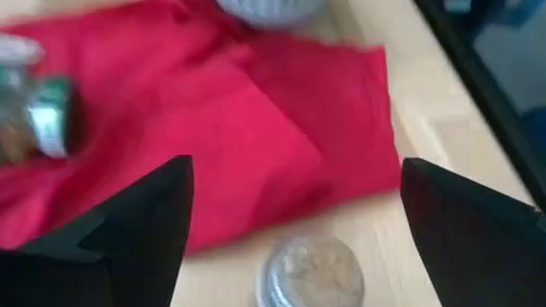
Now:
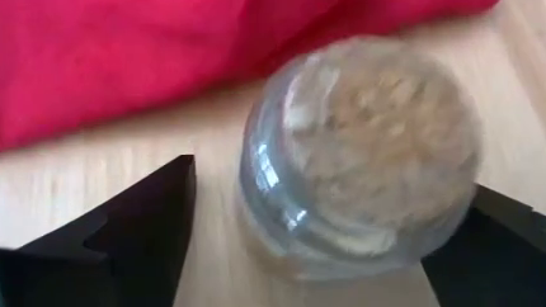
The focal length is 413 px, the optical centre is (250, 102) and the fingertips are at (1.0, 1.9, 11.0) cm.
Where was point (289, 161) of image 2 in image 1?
[286, 287]
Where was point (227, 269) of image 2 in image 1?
out of view
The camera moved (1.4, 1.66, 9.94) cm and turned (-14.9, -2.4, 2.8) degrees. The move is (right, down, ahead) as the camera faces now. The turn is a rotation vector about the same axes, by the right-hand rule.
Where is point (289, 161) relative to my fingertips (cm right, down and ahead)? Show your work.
In image 1: (286, 287)
Lens distortion: small, but the point shifts too little to triangulate reliably
Depth ≈ 6.4 cm
Right of the camera = (x − centre x) × depth ÷ focal length = (289 − 250) × 6.4 ÷ 413 = 0.6 cm
Down from the camera = (y − centre y) × depth ÷ focal length = (161 − 102) × 6.4 ÷ 413 = 0.9 cm
From the fingertips = (right, down, depth) − fingertips = (0.6, 0.9, 6.4) − (1.0, 1.9, 11.0) = (-0.4, -1.0, -4.6) cm
Is that point where the fingertips would close? no
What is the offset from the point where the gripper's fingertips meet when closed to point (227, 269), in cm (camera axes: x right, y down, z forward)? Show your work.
In image 1: out of view, so can't triangulate
Depth ≈ 10.3 cm
Right of the camera = (x − centre x) × depth ÷ focal length = (227 − 250) × 10.3 ÷ 413 = -0.6 cm
Down from the camera = (y − centre y) × depth ÷ focal length = (269 − 102) × 10.3 ÷ 413 = 4.2 cm
From the fingertips = (right, down, depth) − fingertips = (-0.6, 4.2, 10.3) − (1.0, 1.9, 11.0) = (-1.6, 2.3, -0.7) cm
Is that point where the fingertips would close? no
